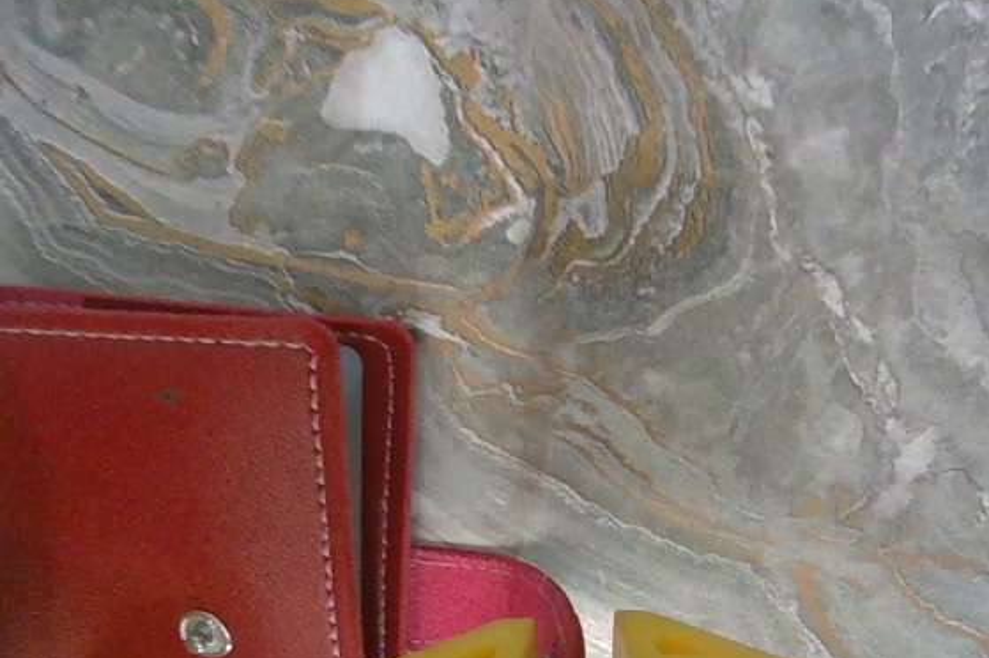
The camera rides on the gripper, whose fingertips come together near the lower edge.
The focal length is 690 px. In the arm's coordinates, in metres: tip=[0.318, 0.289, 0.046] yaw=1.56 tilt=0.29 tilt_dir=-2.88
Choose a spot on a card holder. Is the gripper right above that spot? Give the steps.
Card holder: pixel (158, 492)
Spot straight below the gripper: (588, 555)
Error right in the image ≈ -0.062 m
Error up in the image ≈ 0.019 m
Image right, in the arm's axes = (cos(yaw), sin(yaw)) = (cos(1.56), sin(1.56)) = (0.011, 1.000)
Image up, in the arm's axes = (-sin(yaw), cos(yaw)) = (-1.000, 0.011)
Move = error right * image right + error up * image up = -0.062 * (0.011, 1.000) + 0.019 * (-1.000, 0.011) = (-0.020, -0.062) m
Goal = tip + move = (0.318, 0.289) + (-0.020, -0.062) = (0.298, 0.227) m
Length of the move = sqrt((-0.020)^2 + (-0.062)^2) = 0.065 m
Lined up (within 0.02 m)? 0.065 >= 0.02, so no
